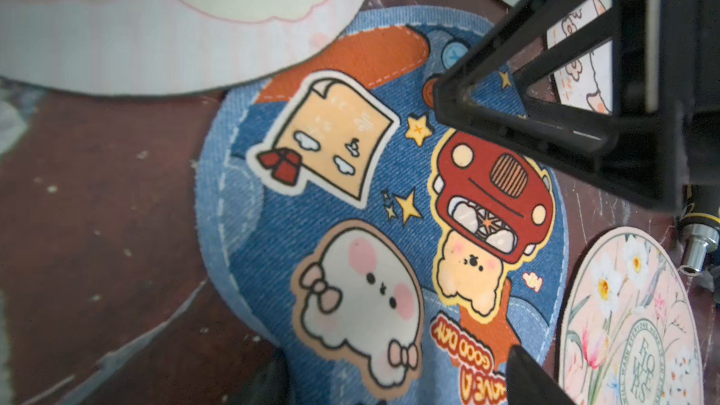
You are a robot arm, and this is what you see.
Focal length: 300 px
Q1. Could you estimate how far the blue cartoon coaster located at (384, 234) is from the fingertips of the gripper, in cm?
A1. 4.0

